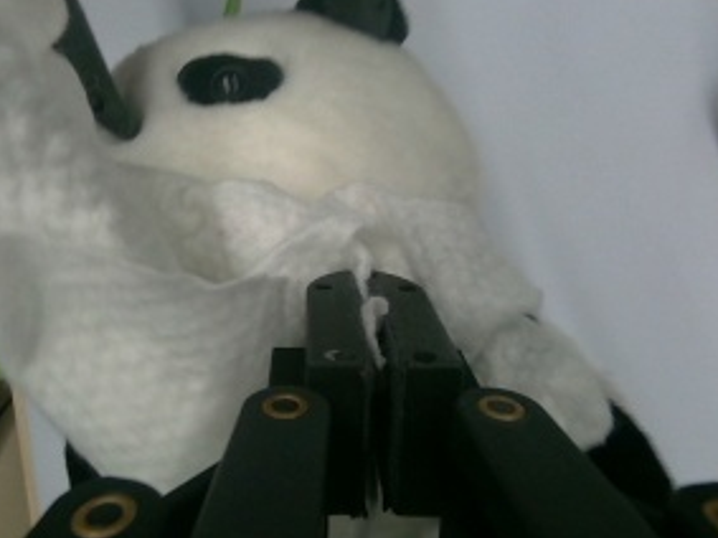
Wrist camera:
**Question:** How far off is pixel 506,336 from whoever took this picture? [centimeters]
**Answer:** 10.1 cm.

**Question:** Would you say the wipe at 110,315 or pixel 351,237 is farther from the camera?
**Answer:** Pixel 351,237.

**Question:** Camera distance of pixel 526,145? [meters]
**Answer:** 0.255 m.

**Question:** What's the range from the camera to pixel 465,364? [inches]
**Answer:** 3.1 in.

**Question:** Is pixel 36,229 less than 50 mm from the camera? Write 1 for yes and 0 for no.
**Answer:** 0

